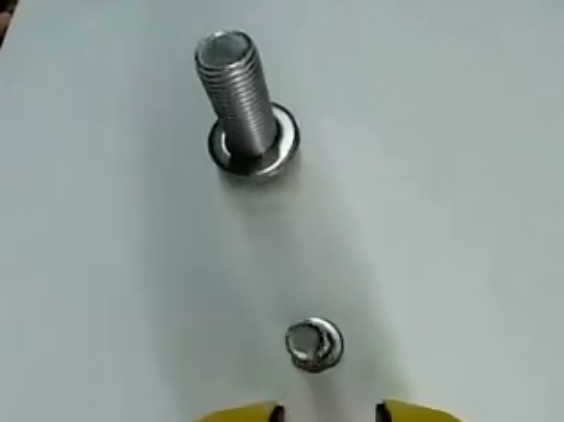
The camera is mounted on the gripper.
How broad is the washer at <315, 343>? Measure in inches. I'd put it at 0.8 inches.
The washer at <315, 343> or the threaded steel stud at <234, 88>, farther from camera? The washer lies farther out.
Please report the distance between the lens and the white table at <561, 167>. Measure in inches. Its depth is about 6.2 inches.
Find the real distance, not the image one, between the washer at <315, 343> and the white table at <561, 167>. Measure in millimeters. Looks like 146 millimeters.
